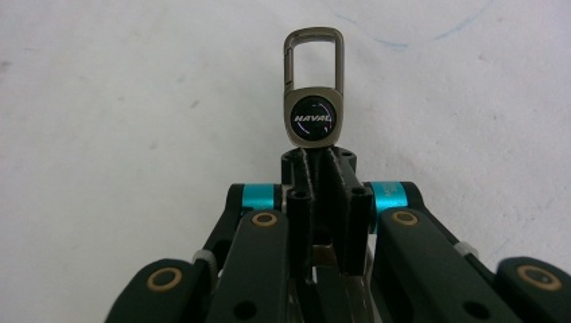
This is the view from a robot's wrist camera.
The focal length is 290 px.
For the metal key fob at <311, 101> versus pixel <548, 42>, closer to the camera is the metal key fob at <311, 101>.
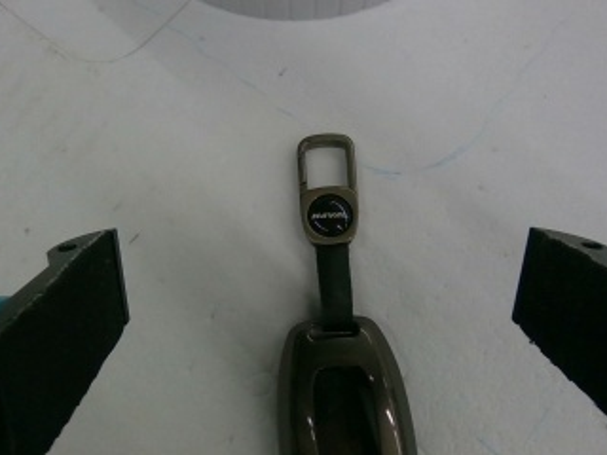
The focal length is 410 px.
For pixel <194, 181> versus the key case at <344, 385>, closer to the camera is the key case at <344, 385>.
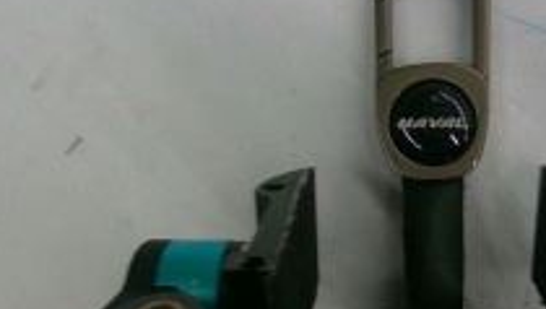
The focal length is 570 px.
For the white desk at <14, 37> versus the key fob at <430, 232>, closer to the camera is the key fob.
